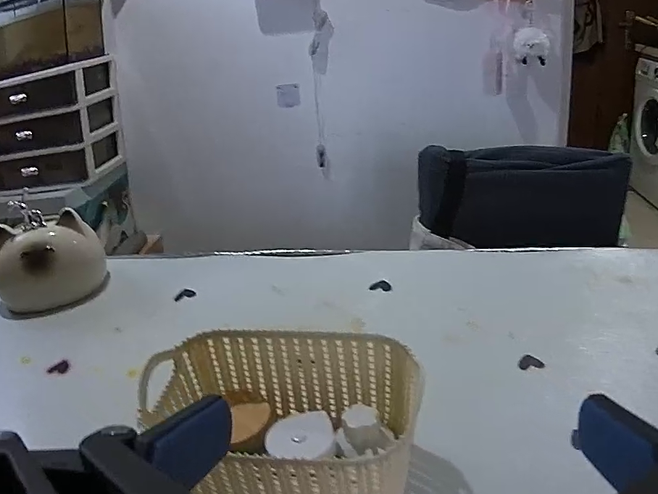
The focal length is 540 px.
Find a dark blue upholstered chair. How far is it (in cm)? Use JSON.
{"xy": [525, 196], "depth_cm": 87.4}
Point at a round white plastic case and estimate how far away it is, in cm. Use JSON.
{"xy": [301, 437], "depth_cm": 37.9}
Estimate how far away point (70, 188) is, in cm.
104.9
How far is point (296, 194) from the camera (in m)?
1.336
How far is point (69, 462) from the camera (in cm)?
7.3
